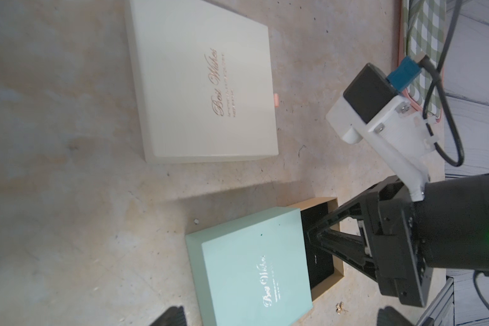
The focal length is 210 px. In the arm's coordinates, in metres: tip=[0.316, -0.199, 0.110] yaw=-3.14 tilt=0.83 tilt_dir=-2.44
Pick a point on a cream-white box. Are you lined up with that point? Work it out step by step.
Cream-white box: pixel (198, 49)
Where the gripper would land, going straight down: (216, 275)
Offset right in the picture ≈ -0.014 m
Offset up in the picture ≈ 0.137 m
Picture right, in the arm's axes = (cos(yaw), sin(yaw)) = (cos(-3.14), sin(-3.14)) = (-1.000, -0.002)
Picture up, in the arm's axes = (-sin(yaw), cos(yaw)) = (0.002, -1.000)
Move = offset right · picture right + offset up · picture up = -0.014 · (-1.000, -0.002) + 0.137 · (0.002, -1.000) = (0.014, -0.137) m
New position = tip + move = (0.316, -0.199) + (0.014, -0.137) = (0.330, -0.336) m
Distance to move = √(0.014² + (-0.137)²) = 0.138 m
Lined up (within 0.02 m)? 0.138 ≥ 0.02, so no
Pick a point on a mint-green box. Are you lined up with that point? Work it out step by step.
Mint-green box: pixel (247, 256)
Where the gripper would land, going straight down: (216, 275)
Offset right in the picture ≈ 0.023 m
Offset up in the picture ≈ 0.009 m
Picture right, in the arm's axes = (cos(yaw), sin(yaw)) = (cos(-3.14), sin(-3.14)) = (-1.000, -0.002)
Picture up, in the arm's axes = (-sin(yaw), cos(yaw)) = (0.002, -1.000)
Move = offset right · picture right + offset up · picture up = 0.023 · (-1.000, -0.002) + 0.009 · (0.002, -1.000) = (-0.023, -0.009) m
New position = tip + move = (0.316, -0.199) + (-0.023, -0.009) = (0.293, -0.208) m
Distance to move = √((-0.023)² + (-0.009)²) = 0.025 m
Lined up (within 0.02 m)? 0.025 ≥ 0.02, so no
